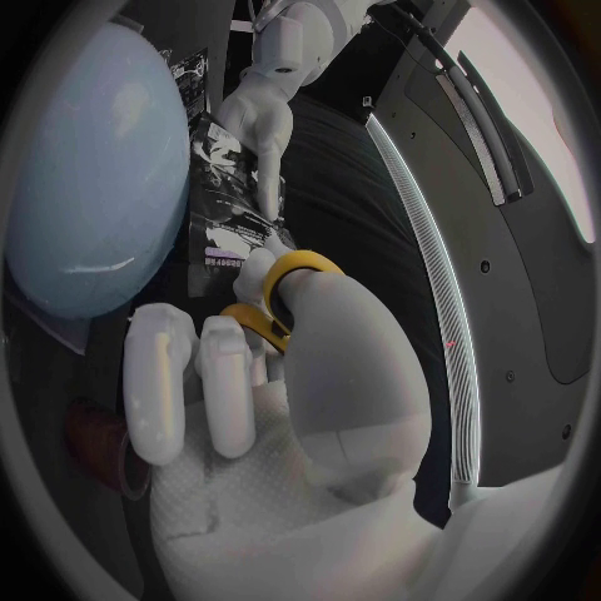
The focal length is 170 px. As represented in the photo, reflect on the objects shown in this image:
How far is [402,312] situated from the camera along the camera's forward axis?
92.5 cm

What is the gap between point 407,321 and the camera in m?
0.918

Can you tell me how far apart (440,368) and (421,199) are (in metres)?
1.186

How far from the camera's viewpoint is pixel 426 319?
0.990 m

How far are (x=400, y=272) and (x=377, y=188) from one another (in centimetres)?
71.8

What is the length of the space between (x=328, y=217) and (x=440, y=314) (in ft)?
3.422

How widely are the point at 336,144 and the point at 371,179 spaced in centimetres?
43.3

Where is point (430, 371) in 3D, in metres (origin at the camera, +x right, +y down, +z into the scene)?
(0.872, 0.370, 0.856)

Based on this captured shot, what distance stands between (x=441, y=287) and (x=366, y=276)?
2.478 ft

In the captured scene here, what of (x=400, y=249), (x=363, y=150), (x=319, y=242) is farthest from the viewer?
(x=363, y=150)

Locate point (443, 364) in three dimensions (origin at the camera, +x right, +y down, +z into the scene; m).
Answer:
(1.074, 0.377, 0.912)

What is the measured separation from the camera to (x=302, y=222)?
2.775 feet

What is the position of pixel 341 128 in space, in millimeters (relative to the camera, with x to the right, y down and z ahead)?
(537, -1628, 1563)

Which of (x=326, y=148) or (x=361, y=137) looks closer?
(x=326, y=148)

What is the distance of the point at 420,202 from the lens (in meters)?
1.220

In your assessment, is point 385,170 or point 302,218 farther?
point 385,170

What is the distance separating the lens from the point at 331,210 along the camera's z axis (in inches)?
37.86

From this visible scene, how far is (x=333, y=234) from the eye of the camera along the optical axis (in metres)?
0.903

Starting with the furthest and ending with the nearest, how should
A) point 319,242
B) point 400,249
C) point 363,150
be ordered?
1. point 363,150
2. point 400,249
3. point 319,242

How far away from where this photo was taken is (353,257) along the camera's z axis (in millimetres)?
907

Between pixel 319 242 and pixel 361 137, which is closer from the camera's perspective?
pixel 319 242

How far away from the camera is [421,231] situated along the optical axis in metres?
1.217

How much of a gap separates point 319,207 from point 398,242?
70.2 centimetres
